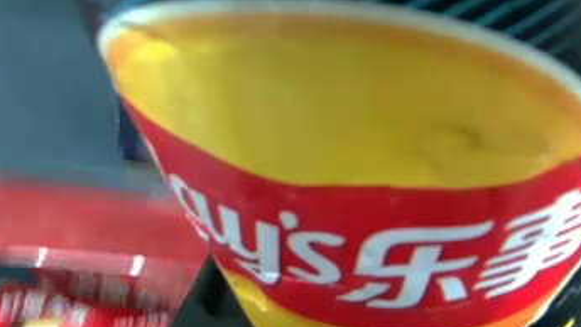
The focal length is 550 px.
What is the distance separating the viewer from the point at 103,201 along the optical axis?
0.296 meters

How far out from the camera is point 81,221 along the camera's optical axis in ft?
0.983

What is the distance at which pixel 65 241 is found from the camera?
0.303 m

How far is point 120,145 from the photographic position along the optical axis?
0.308 metres

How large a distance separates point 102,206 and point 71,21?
5.64 inches

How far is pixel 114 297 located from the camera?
0.575 meters

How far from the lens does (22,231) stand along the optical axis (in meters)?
0.301

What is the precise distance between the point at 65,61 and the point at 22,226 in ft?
0.344

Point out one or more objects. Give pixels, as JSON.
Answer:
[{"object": "yellow-and-red printed cylindrical chip can", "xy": [397, 184]}]

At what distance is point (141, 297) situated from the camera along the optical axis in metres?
0.573

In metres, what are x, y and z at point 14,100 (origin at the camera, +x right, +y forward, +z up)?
(-0.149, 0.323, 0.034)

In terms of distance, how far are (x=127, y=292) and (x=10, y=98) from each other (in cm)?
30.1

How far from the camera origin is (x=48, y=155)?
0.985 ft

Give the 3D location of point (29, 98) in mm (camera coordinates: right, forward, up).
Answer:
(-142, 326, 36)
